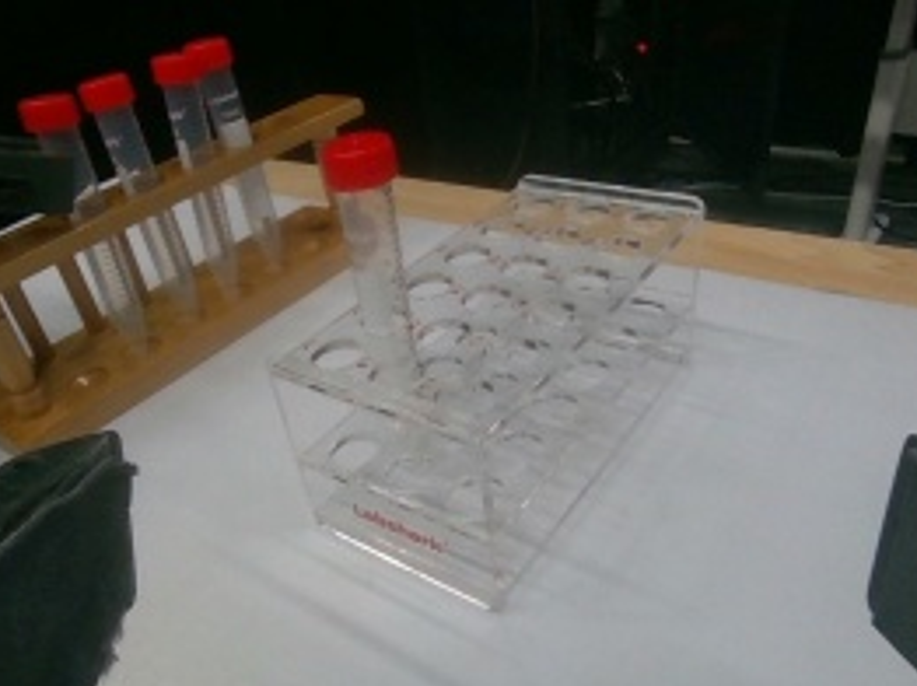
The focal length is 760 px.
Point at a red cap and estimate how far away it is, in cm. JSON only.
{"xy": [358, 155], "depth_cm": 21.1}
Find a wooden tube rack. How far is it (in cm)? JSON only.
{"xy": [75, 379], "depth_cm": 35.6}
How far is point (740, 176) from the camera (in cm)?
163.7
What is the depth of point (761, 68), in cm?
146.8
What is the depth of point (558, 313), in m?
0.241
